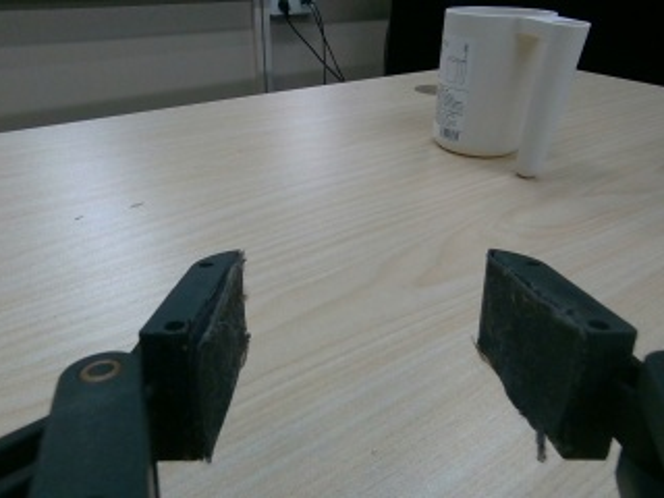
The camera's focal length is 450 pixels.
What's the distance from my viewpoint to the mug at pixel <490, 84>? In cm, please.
31.2 centimeters

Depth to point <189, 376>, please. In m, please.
0.067 meters

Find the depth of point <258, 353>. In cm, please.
17.3 centimeters

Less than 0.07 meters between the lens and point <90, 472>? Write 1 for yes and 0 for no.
1

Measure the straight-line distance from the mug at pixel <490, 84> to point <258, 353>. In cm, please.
25.0 centimeters

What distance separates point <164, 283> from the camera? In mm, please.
209 millimeters

